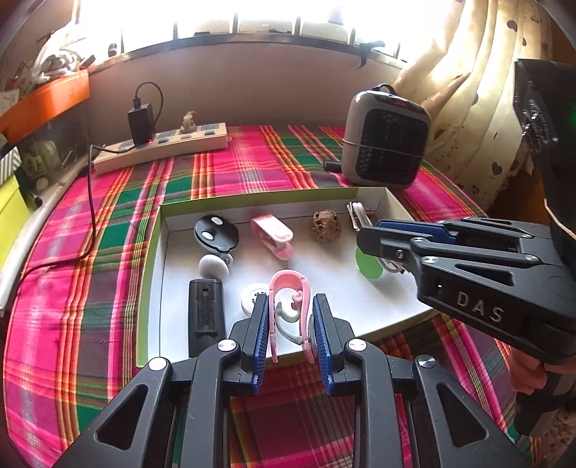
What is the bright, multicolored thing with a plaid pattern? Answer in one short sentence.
It's a plaid cloth covering the table.
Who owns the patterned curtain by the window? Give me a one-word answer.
Unknown
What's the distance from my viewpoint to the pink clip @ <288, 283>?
4.7 inches
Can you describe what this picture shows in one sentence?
A black robotic gripper reaches over a white-bottomed tray of small assorted objects, which sits on a table with a colorful plaid cloth in front of a window.
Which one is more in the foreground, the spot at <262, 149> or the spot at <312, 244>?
The spot at <312, 244>
